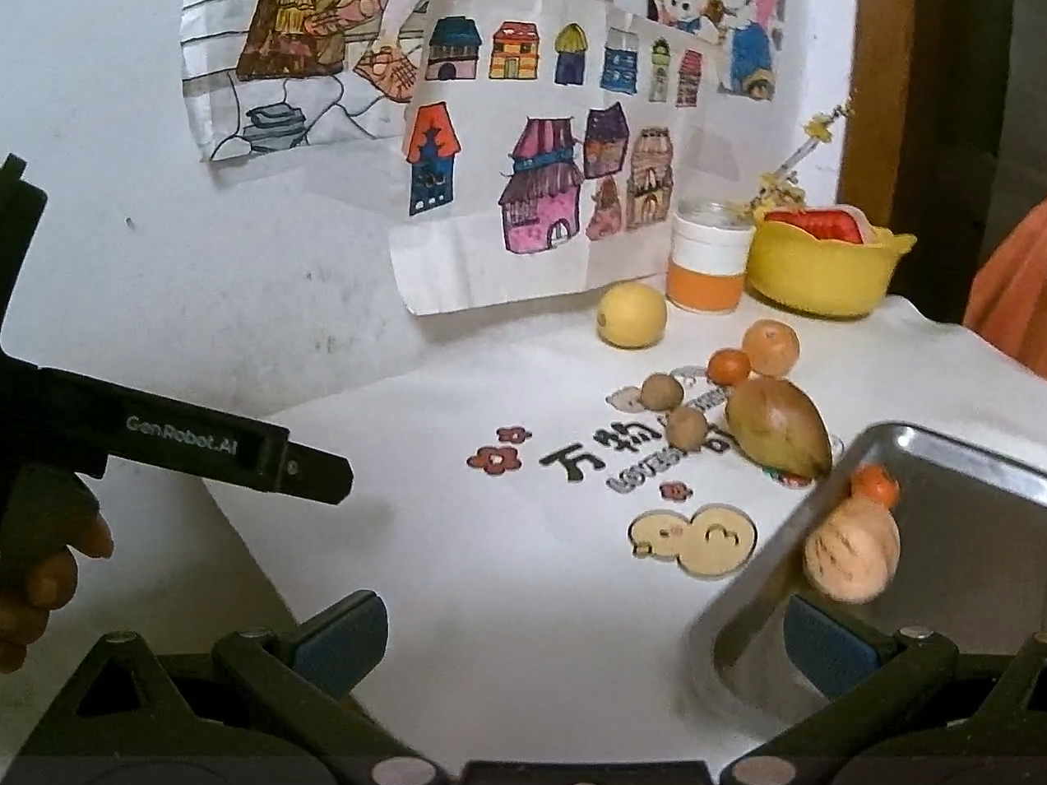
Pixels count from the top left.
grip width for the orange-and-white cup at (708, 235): 3.0 in
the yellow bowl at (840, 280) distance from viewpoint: 22.9 in
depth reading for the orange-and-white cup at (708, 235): 22.2 in
